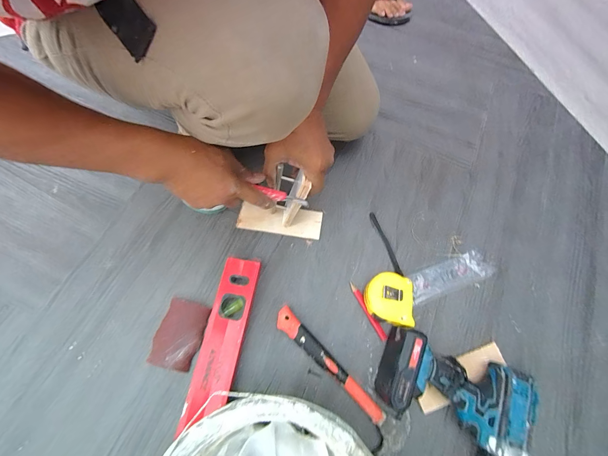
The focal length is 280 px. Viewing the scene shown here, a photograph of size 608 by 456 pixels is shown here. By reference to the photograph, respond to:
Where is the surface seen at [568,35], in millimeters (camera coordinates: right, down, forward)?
(736, -536, 769)

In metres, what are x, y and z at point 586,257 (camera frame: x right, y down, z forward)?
(0.533, 0.057, 0.520)

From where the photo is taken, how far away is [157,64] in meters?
0.222

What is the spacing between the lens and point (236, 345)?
431mm

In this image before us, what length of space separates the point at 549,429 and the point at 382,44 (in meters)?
0.857

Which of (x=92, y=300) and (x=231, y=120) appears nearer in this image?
(x=231, y=120)

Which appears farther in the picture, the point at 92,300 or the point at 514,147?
the point at 514,147

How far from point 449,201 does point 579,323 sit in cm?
30.0

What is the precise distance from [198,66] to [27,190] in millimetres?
584

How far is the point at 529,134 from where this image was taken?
0.632 metres

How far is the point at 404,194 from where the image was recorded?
566mm

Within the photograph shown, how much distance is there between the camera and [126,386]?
431mm

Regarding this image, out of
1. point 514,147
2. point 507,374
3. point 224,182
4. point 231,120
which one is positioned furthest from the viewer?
point 514,147

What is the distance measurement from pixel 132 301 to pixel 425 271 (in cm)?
52.2

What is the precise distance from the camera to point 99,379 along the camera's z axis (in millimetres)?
435

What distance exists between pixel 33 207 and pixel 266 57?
0.606 m

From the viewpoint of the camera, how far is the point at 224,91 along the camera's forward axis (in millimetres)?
214

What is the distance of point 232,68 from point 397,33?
0.747 m

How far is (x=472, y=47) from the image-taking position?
2.488 feet

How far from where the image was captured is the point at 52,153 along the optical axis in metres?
0.267

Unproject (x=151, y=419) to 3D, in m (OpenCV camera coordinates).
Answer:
(-0.229, 0.288, 0.414)

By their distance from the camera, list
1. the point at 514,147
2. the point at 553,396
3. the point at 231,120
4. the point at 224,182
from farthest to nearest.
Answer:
the point at 514,147 > the point at 553,396 > the point at 224,182 > the point at 231,120

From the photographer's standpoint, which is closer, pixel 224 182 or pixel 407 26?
pixel 224 182
